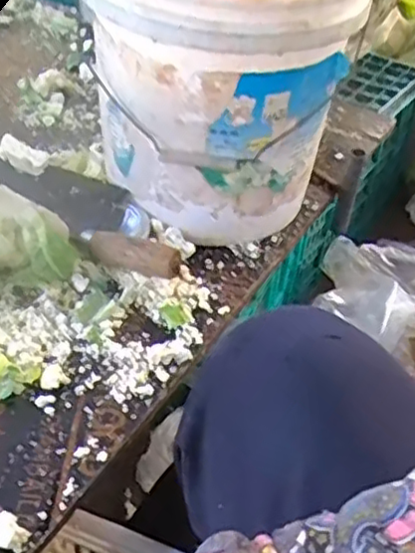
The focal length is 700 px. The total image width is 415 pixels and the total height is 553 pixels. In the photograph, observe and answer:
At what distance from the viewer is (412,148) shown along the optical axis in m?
1.338

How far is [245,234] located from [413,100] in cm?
70.2

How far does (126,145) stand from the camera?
0.683 m

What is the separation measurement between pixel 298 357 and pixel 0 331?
0.961 feet

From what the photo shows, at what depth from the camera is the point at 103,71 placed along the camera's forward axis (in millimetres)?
654

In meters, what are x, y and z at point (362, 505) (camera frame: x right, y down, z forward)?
(0.070, 0.104, 0.314)

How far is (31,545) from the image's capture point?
1.555ft

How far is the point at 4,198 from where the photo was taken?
64.2 cm

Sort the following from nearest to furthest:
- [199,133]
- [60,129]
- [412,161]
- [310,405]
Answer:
1. [310,405]
2. [199,133]
3. [60,129]
4. [412,161]

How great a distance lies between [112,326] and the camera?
630mm

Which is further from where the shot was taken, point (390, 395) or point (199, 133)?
point (199, 133)

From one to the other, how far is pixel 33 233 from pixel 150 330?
0.453 ft

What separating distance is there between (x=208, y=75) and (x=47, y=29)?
57.0cm

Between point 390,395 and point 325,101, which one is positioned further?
point 325,101

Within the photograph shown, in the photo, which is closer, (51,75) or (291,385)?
(291,385)

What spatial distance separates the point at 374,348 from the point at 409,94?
882 mm

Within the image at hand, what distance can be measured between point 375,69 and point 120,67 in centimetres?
74.9

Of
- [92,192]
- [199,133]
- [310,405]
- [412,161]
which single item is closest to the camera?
[310,405]

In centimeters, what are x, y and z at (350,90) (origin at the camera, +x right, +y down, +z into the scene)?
(23.8, -30.9, 117.9)

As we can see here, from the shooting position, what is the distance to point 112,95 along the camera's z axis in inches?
25.86

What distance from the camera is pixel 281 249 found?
2.427 ft

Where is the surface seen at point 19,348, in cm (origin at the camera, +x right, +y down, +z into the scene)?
(-16.0, 6.1, 59.5)

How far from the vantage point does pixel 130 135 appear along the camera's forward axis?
2.203 feet
